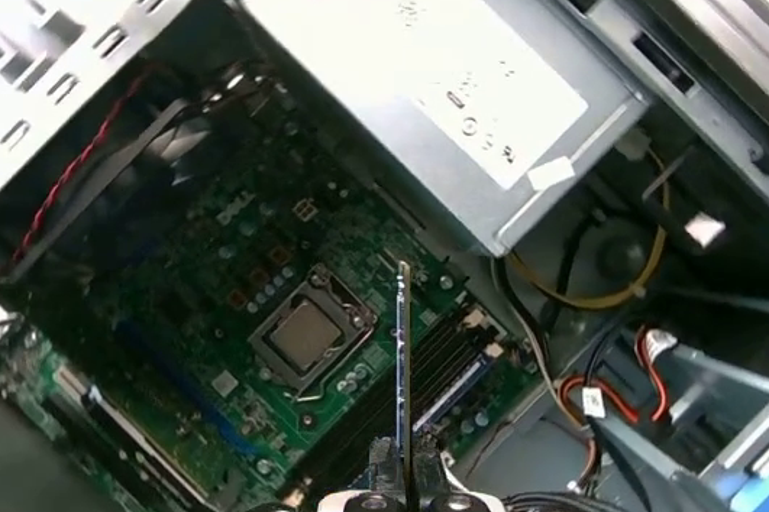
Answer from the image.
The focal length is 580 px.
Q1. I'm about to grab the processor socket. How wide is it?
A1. about 6.5 cm

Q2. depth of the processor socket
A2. about 34.1 cm

